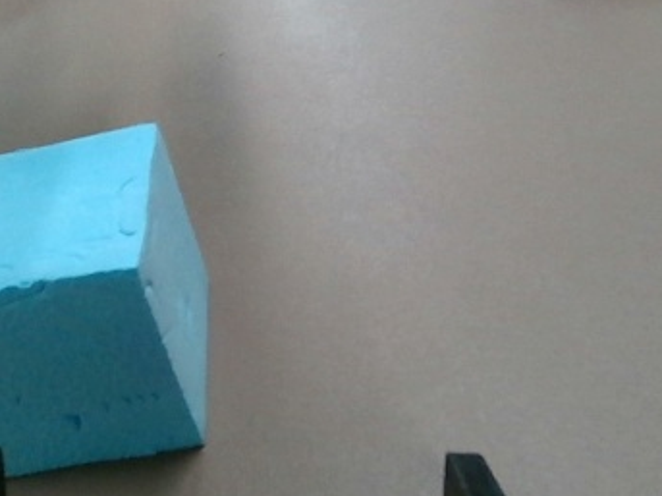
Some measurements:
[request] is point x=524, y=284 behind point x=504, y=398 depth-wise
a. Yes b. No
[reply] a
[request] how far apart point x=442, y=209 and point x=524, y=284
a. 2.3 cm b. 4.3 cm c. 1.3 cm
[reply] b
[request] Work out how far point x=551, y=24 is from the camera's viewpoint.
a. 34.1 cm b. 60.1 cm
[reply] a
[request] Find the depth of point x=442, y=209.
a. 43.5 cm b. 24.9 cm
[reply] b
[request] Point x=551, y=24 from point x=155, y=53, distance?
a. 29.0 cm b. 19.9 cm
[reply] b
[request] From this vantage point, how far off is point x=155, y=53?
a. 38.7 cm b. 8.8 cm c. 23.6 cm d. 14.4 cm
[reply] a
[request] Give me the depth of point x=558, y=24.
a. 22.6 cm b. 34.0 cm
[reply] b
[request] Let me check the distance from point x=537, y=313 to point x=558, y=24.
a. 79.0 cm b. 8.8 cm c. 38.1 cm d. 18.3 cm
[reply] d
